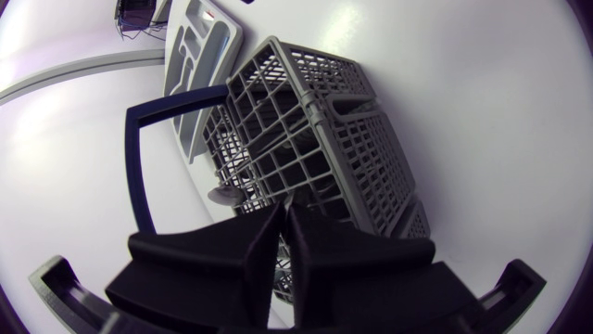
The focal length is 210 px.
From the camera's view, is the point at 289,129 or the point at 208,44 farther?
the point at 208,44

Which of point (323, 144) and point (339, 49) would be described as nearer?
point (323, 144)

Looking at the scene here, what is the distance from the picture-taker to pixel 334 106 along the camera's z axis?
140 mm

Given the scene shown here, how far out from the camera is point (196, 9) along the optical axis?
16.48 inches

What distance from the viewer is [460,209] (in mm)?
151

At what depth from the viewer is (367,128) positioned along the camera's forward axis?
0.504ft

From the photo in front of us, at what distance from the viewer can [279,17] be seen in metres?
0.26

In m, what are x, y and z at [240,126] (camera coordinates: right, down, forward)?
(-0.037, -0.019, 0.161)

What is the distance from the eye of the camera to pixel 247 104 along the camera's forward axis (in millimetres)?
159

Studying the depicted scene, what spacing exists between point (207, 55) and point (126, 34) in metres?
1.25

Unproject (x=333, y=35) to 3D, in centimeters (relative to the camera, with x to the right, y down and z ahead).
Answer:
(5.2, -13.4, 21.4)

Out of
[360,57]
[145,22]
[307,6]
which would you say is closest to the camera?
[360,57]

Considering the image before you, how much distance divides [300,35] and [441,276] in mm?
278

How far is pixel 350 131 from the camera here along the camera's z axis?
0.14m

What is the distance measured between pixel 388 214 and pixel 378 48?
0.16m

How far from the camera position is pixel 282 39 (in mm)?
268

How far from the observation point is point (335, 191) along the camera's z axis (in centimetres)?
12.6

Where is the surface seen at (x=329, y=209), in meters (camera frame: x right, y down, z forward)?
(0.026, 0.036, 0.126)

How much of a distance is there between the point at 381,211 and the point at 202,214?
65.9 cm

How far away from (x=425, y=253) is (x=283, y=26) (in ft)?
1.00

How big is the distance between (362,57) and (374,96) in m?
0.04

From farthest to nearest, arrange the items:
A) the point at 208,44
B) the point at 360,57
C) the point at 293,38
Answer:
the point at 208,44
the point at 293,38
the point at 360,57

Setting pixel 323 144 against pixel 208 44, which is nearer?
pixel 323 144
